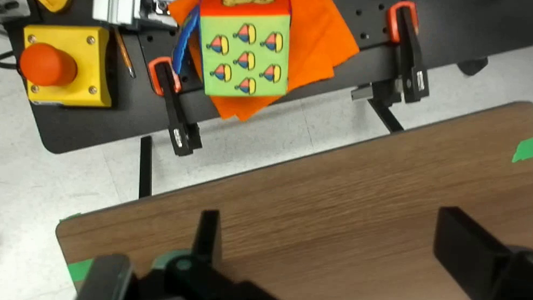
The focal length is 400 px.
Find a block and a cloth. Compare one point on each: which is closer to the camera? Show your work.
Block: at (243, 10), depth: about 33.9 cm
Cloth: at (322, 41), depth: about 44.7 cm
Comparison: 33.9 < 44.7
Closer: block
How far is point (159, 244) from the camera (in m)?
0.521
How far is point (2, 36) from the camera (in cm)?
47.5
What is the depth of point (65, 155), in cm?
119.4
